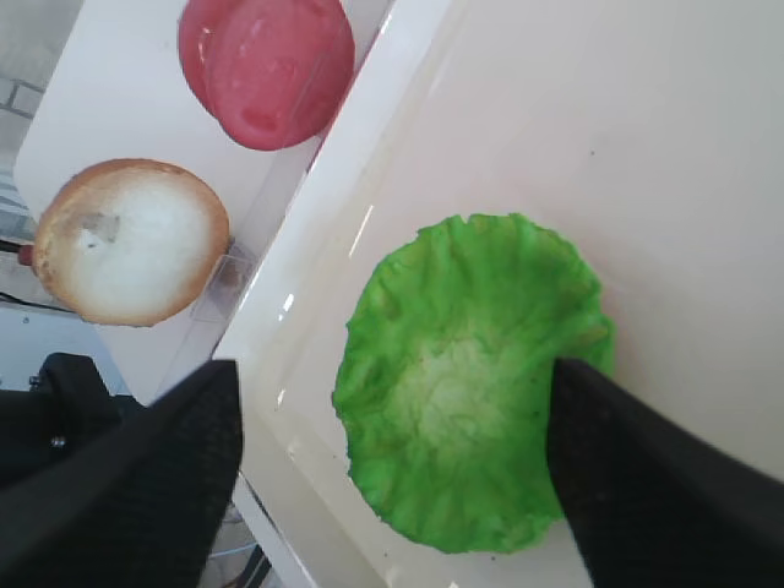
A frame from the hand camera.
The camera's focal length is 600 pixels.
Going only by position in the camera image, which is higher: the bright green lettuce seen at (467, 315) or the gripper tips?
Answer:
the bright green lettuce seen at (467, 315)
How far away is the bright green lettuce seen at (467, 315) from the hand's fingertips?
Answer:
86 mm
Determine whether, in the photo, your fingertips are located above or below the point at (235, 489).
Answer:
above
